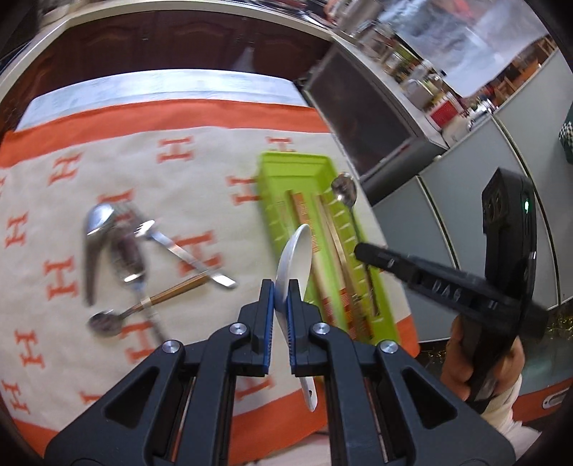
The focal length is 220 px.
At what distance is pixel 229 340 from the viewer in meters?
0.071

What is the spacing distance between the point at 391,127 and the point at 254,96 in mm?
477

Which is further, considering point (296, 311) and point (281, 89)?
point (281, 89)

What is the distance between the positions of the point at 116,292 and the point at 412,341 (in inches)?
16.84

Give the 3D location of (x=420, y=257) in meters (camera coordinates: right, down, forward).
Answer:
(0.451, 0.102, 0.603)

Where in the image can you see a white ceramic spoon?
(295, 256)

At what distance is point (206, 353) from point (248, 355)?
0.016m

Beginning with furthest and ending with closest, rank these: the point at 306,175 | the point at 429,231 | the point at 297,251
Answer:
the point at 429,231, the point at 306,175, the point at 297,251

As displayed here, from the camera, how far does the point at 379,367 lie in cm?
6.0

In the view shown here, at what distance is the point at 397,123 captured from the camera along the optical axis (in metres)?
0.589

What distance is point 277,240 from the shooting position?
259 mm

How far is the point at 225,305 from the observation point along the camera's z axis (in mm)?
217

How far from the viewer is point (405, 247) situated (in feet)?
2.139

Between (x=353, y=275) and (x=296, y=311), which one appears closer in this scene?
(x=296, y=311)

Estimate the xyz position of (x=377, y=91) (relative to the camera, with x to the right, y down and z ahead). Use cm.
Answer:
(33.7, -46.6, 61.4)

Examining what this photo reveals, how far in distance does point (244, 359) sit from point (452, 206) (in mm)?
678

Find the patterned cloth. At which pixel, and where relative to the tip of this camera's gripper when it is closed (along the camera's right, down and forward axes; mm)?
(201, 165), offset (-106, -115, 142)

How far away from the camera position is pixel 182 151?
0.884ft

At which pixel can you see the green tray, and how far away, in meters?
(287, 167), 0.307 meters

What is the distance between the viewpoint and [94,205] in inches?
7.49
